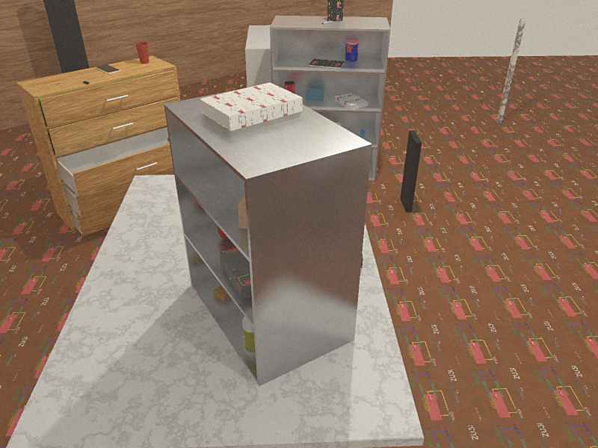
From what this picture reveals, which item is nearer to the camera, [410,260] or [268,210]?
[268,210]

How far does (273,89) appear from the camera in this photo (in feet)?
3.826

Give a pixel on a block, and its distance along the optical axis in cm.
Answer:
(220, 293), 140.3 cm

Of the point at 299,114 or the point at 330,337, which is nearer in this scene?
the point at 299,114

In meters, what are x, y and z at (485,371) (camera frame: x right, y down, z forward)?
(0.766, 0.606, 2.089)

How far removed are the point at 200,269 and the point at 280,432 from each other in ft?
1.793

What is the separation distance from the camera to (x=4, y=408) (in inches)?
76.16

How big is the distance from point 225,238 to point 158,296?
28.9 centimetres

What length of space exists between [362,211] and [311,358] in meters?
0.399

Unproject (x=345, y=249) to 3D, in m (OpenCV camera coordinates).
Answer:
(0.102, 0.054, 1.106)

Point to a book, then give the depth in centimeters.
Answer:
(250, 106), 107.5 centimeters

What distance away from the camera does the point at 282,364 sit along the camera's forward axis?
118.5 centimetres

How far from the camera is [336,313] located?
120.2 centimetres

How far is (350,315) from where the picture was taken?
4.054ft

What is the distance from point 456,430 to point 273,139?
1.403m

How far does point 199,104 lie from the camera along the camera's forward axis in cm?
117.4

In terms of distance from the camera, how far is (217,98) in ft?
3.650

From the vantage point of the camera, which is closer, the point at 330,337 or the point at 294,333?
the point at 294,333

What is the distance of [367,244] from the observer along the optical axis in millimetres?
1644
